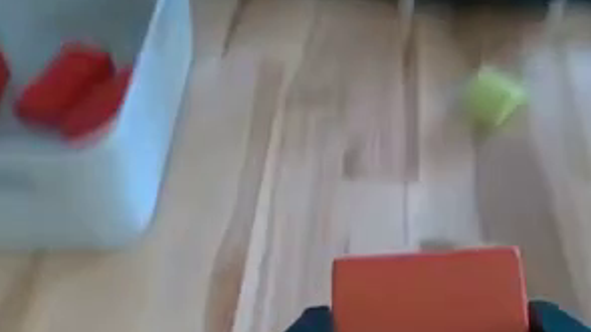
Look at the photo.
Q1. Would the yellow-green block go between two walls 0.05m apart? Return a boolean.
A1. True

